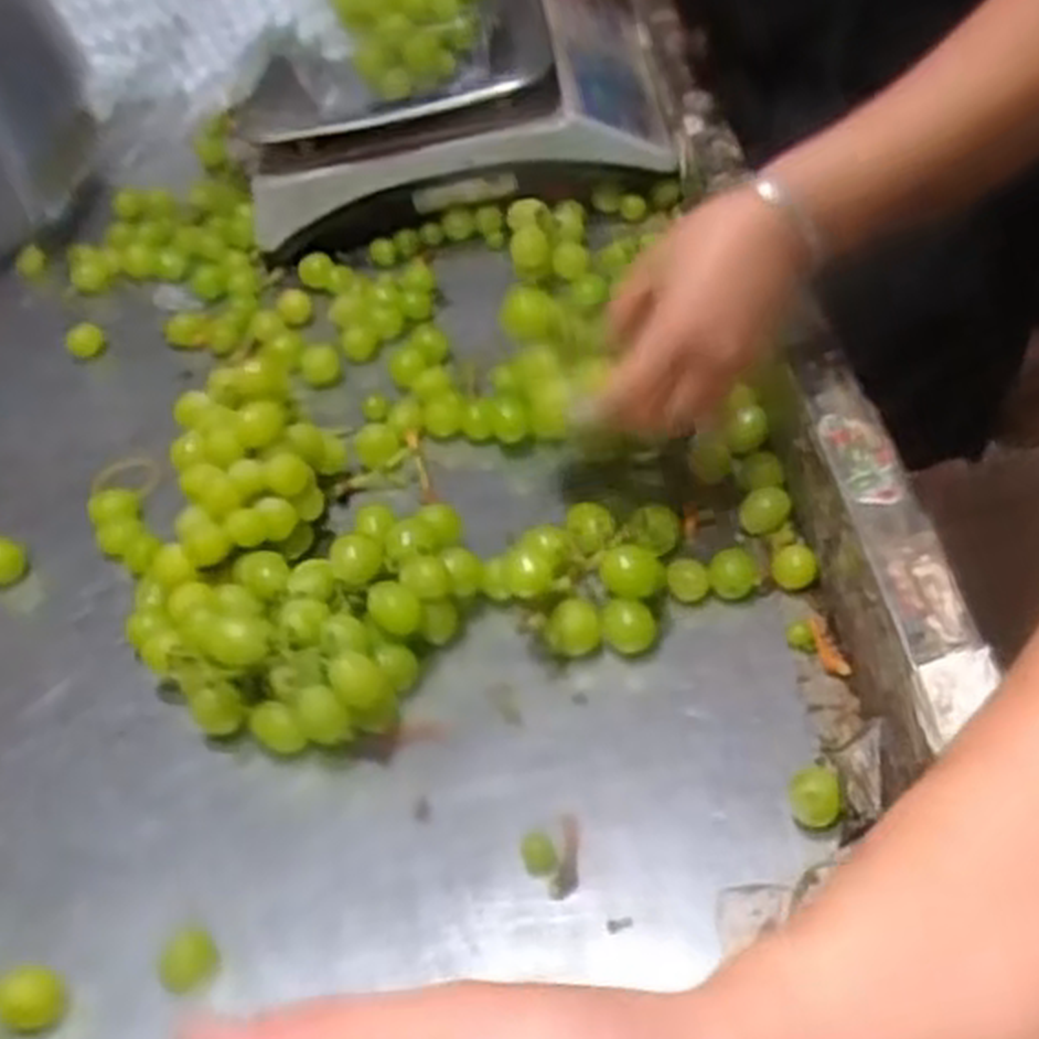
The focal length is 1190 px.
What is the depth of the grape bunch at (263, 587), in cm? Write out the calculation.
Endpoints: (98, 488), (387, 734)
Actual size ≈ 20.0 cm
Size in pixels = √((387 - 98)² + (734 - 488)²) = 380 px
Depth = focal length · actual size / size in pixels = 1190 · 20.0 / 380 = 62.6 cm
